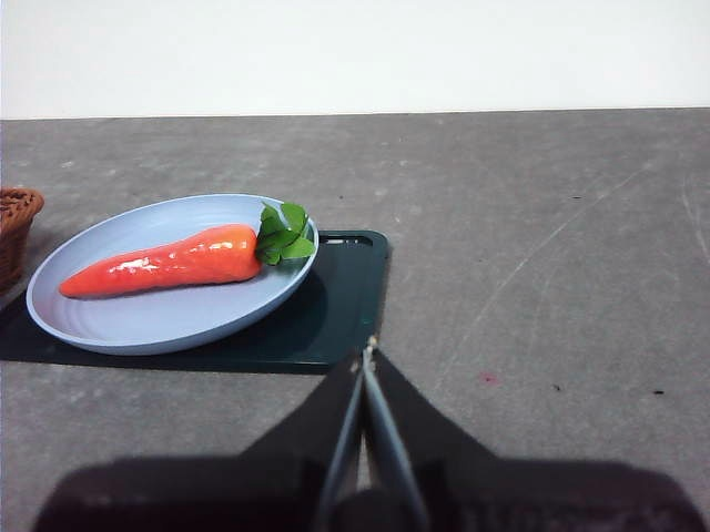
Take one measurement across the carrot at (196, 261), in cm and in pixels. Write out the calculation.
Real size ≈ 15.6 cm
Edge pixels: (92, 296), (306, 226)
Size in pixels = √((306 - 92)² + (296 - 226)²) = 225 px
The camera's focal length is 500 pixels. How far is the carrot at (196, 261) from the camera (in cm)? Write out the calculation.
Depth = focal length · real size / size in pixels = 500 · 15.6 / 225 = 34.7 cm
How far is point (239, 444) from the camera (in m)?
0.26
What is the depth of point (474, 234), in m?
0.43
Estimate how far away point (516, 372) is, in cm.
29.1
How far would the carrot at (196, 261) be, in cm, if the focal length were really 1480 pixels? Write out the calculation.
Depth = focal length · real size / size in pixels = 1480 · 15.6 / 225 = 102.6 cm
